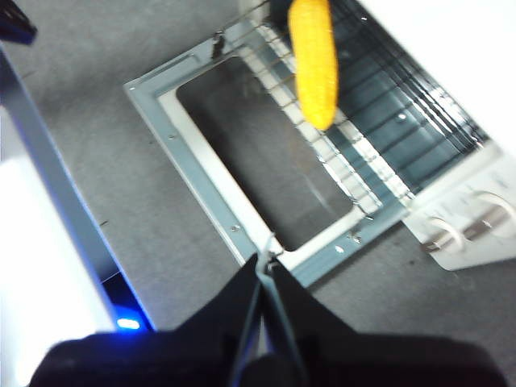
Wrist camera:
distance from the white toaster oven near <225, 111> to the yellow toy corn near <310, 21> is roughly 15.1 cm
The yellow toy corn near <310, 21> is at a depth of 32.8 cm.
